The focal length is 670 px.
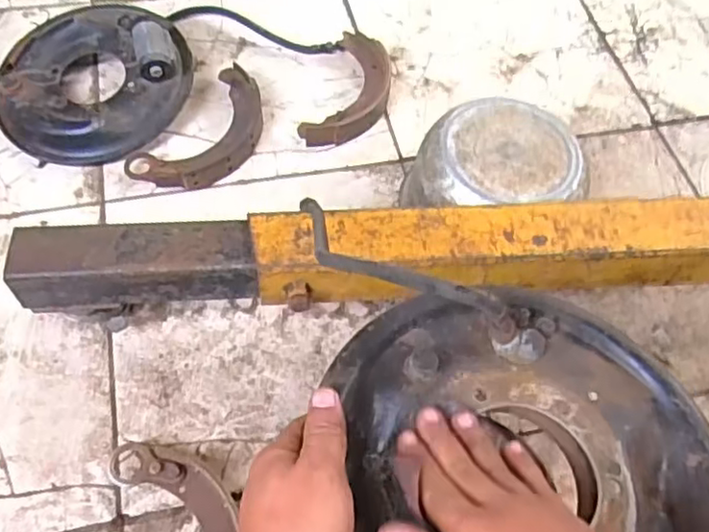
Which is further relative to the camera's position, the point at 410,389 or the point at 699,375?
the point at 699,375

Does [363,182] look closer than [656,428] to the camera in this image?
No

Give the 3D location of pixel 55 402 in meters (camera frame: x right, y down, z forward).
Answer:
(-0.323, 0.148, 0.722)

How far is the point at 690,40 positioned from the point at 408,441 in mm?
969

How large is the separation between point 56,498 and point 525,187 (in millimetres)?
597

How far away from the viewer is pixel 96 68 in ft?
3.152

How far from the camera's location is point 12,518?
0.663 meters

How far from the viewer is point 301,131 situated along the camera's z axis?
0.908 meters

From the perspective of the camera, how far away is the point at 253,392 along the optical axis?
2.442 feet

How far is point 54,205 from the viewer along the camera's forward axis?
855 mm

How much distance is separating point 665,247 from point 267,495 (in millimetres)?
505

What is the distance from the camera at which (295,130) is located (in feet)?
3.061

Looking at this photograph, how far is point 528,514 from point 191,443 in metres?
0.457

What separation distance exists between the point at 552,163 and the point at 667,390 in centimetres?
37.6

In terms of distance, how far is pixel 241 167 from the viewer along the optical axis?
0.892 m

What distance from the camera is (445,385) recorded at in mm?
442

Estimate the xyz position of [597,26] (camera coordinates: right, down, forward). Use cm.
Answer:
(39.3, -38.8, 108.4)

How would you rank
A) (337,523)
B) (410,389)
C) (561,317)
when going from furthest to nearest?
1. (561,317)
2. (410,389)
3. (337,523)

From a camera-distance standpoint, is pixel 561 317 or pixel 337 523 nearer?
pixel 337 523

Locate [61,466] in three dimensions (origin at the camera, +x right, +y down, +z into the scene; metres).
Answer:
(-0.303, 0.207, 0.690)

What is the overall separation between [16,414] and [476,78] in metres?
0.761

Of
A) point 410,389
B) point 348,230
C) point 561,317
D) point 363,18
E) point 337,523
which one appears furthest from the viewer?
point 363,18

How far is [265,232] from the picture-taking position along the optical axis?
0.656 metres
